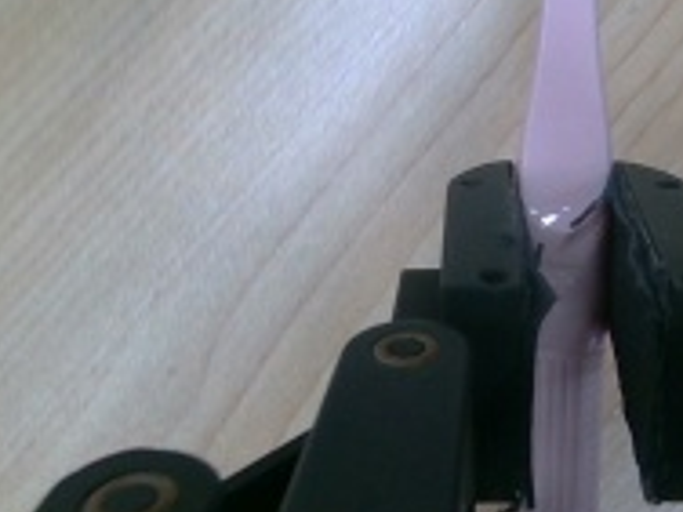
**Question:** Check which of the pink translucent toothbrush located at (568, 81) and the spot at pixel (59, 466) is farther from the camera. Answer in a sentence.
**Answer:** Of the two, the pink translucent toothbrush located at (568, 81) and the spot at pixel (59, 466), the farther is the spot at pixel (59, 466).

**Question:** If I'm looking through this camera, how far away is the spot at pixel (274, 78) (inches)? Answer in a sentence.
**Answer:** From where the picture was taken, the spot at pixel (274, 78) is about 6.7in away.

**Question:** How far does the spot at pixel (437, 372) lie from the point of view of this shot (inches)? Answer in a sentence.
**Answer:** The z-distance from the camera to the spot at pixel (437, 372) is 2.9in.

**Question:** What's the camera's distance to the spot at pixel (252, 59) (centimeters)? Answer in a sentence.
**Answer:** The range from the camera to the spot at pixel (252, 59) is 17.0cm.

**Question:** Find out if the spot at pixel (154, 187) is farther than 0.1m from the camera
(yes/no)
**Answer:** Yes

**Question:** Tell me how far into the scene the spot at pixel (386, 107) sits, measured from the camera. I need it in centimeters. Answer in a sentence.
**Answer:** The range from the camera to the spot at pixel (386, 107) is 16.6cm.

